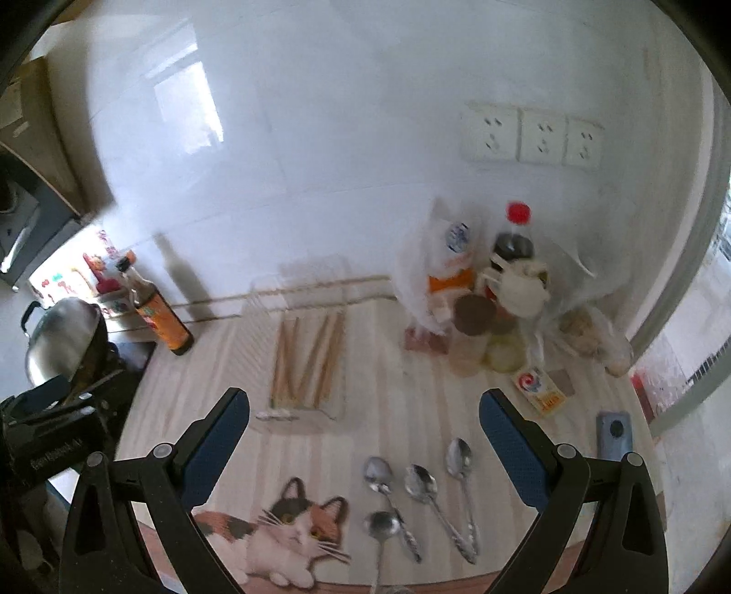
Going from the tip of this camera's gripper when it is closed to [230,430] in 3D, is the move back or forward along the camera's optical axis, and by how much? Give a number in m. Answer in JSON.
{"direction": "back", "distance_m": 0.042}

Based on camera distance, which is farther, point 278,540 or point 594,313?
point 594,313

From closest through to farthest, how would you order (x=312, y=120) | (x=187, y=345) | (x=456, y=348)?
(x=312, y=120), (x=456, y=348), (x=187, y=345)

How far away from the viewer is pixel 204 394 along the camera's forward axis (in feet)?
1.482

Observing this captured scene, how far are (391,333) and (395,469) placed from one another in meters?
0.240

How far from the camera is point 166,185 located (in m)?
0.360

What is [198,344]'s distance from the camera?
544 millimetres

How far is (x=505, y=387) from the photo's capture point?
15.59 inches

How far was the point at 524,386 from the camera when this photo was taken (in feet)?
1.240

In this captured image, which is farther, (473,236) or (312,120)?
(473,236)

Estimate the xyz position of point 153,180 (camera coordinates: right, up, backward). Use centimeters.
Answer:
(-37.0, 22.7, -34.7)

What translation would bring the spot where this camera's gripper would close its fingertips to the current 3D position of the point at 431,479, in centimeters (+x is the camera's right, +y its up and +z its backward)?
(8.6, -18.9, -18.8)

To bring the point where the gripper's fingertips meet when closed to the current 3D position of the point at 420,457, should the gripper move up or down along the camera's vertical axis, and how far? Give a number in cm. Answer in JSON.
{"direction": "down", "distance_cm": 17.0}

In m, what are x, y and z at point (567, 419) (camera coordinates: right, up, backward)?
(0.308, -0.168, -0.325)

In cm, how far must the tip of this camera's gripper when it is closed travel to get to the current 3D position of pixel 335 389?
32.6

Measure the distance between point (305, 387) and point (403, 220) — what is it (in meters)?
0.312

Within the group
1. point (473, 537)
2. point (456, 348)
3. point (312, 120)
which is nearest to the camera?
point (473, 537)

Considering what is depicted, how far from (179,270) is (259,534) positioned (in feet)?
1.702

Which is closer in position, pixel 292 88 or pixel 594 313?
pixel 292 88

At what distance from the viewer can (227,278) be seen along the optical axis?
0.519 metres

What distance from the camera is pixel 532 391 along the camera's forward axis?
368mm

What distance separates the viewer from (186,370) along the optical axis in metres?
0.497

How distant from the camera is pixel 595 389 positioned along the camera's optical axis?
34.1cm

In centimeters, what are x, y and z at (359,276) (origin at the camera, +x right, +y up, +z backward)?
(-1.1, 6.2, -52.0)

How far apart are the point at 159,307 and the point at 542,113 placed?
754mm

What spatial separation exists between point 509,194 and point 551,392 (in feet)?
1.068

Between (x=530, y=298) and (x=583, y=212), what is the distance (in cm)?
29.4
